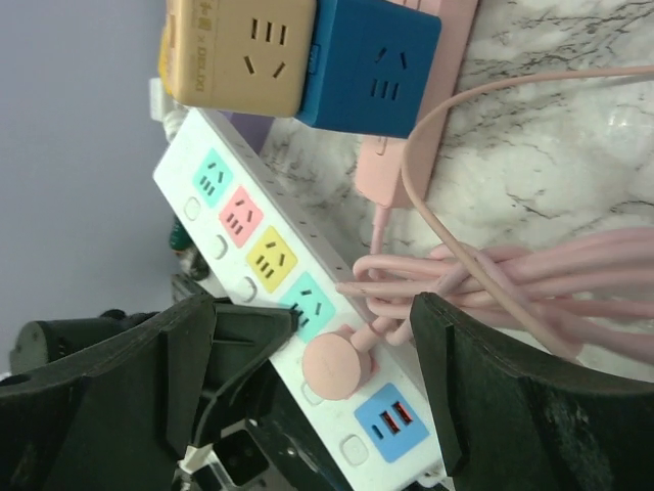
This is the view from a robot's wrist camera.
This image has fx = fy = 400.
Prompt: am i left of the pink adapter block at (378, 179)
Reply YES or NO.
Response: YES

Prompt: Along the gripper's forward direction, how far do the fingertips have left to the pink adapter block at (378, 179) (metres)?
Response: Still 0.110 metres.

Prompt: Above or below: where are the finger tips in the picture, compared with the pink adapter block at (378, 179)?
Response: The finger tips appear below the pink adapter block at (378, 179) in the picture.

